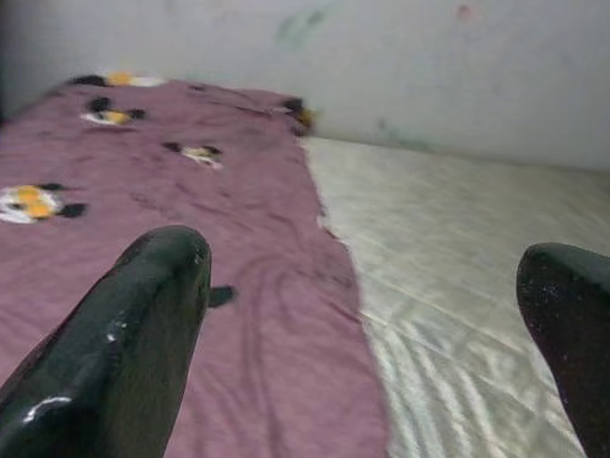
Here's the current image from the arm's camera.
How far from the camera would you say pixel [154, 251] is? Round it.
9 cm.

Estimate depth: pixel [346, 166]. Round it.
121 cm.

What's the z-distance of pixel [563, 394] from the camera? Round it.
9 cm.

